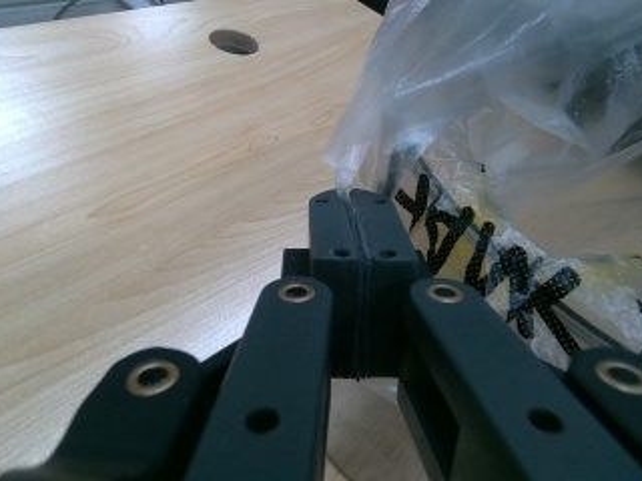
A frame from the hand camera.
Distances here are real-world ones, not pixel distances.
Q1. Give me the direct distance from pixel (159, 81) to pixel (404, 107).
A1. It comes to 28.4 cm.

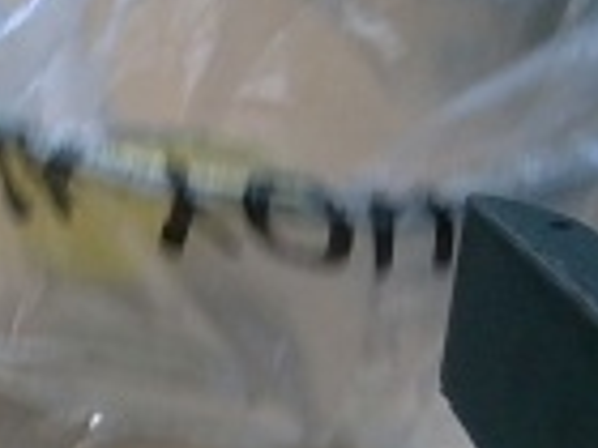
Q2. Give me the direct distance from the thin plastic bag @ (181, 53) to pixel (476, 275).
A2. It comes to 15.4 cm.

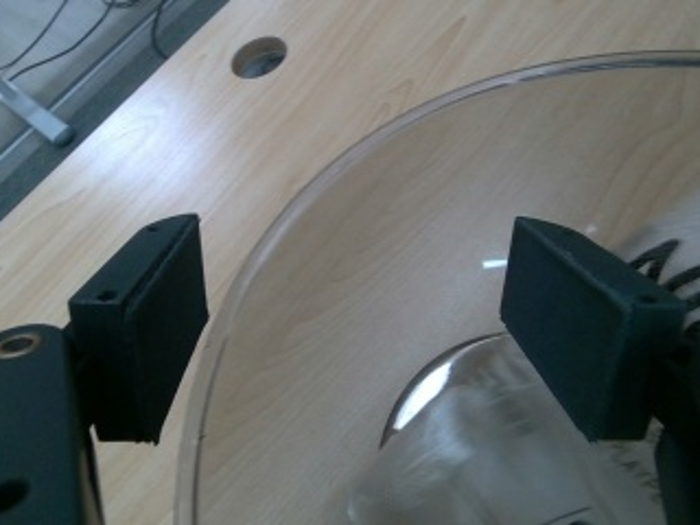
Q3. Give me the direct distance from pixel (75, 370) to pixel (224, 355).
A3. It comes to 2.7 cm.

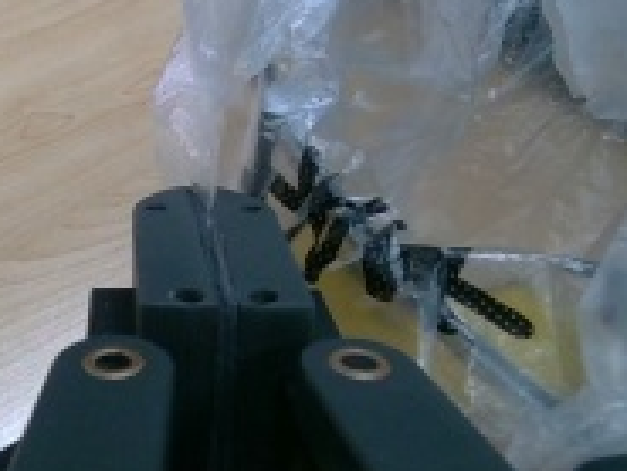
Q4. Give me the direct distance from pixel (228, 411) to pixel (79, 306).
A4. It comes to 18.8 cm.

